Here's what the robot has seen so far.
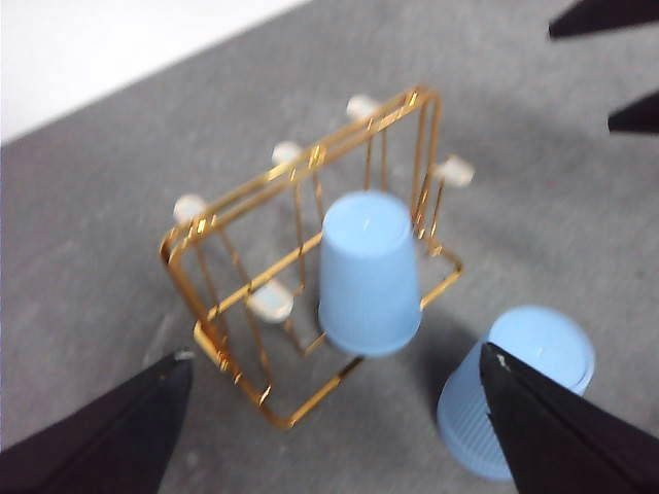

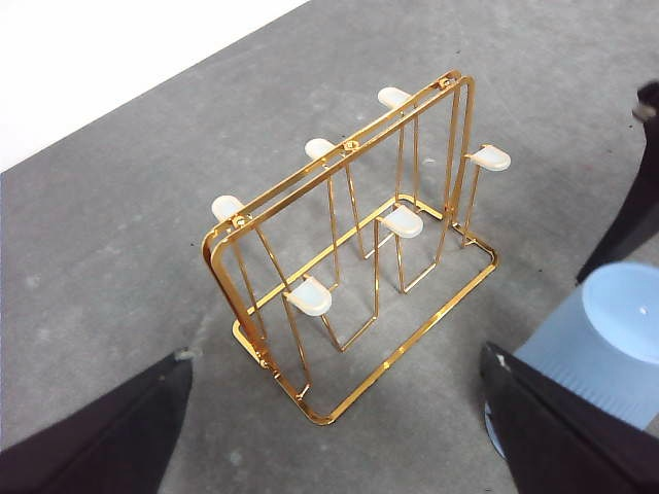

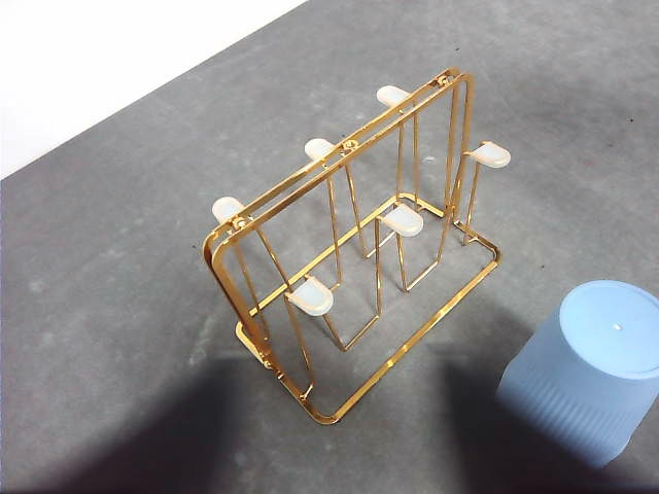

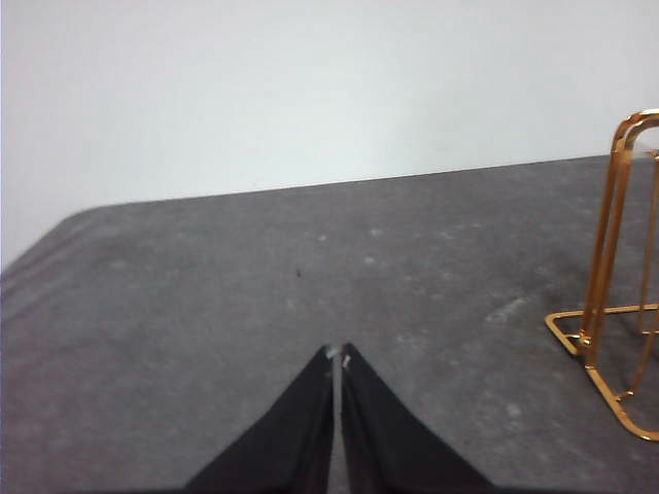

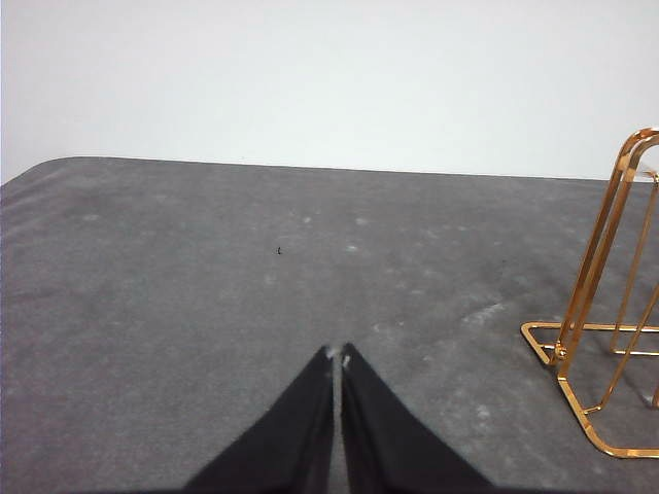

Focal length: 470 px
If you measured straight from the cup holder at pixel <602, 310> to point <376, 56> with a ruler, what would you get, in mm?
443 millimeters.
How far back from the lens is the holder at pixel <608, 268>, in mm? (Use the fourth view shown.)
301 millimeters.
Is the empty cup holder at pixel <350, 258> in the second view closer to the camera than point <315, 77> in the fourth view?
Yes.
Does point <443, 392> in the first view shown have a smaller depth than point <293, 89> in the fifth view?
Yes.
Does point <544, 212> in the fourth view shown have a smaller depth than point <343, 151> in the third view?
No.
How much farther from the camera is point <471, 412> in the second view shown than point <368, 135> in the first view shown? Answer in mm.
48 millimeters.
